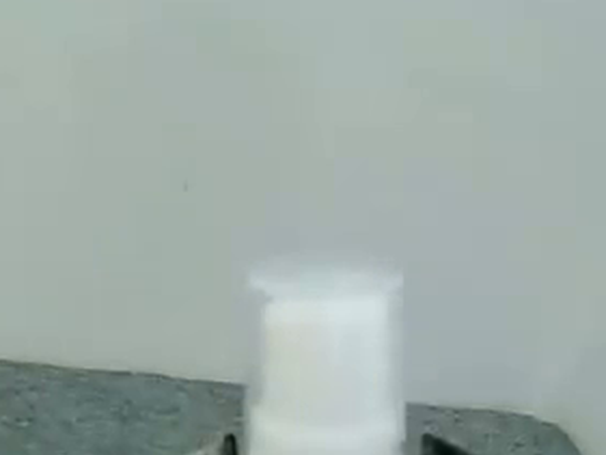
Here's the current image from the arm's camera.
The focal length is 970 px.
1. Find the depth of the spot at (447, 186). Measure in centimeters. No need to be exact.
approximately 72 centimeters
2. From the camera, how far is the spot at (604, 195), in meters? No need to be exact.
approximately 0.79 meters
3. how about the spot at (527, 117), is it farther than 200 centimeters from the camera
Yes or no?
no
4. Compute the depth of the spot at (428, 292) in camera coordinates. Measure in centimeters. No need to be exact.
approximately 77 centimeters
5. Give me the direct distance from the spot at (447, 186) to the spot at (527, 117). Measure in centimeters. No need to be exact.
approximately 8 centimeters
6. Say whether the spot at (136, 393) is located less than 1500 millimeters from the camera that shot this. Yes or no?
yes
